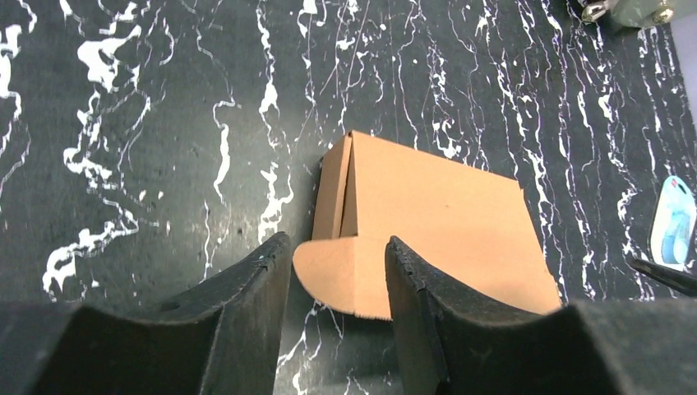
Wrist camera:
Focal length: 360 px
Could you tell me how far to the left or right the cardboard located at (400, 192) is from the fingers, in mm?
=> Right 45 millimeters.
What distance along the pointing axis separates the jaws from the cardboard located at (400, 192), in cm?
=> About 8.8 centimeters.
